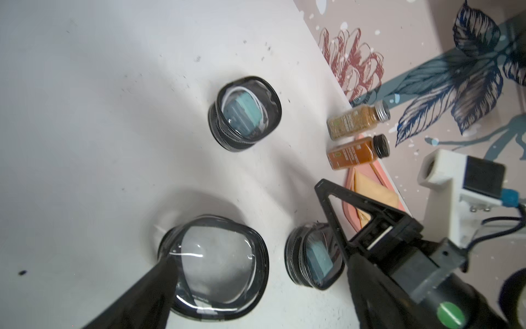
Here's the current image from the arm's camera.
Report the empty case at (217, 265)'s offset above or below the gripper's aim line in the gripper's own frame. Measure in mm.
It's 96mm down.

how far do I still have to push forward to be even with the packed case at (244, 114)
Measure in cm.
Looks like 16.2cm.

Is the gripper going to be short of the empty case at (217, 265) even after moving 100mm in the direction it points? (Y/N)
N

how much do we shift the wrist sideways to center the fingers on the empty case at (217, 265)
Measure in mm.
It's 48mm left.

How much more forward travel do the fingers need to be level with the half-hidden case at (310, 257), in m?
About 0.110m.

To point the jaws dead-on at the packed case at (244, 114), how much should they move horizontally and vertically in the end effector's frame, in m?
Go 0.021m left and 0.034m up.

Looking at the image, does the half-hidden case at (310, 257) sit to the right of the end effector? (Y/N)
Y

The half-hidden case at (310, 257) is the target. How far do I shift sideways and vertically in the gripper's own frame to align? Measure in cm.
Move the gripper 6.7cm right and 13.9cm down.

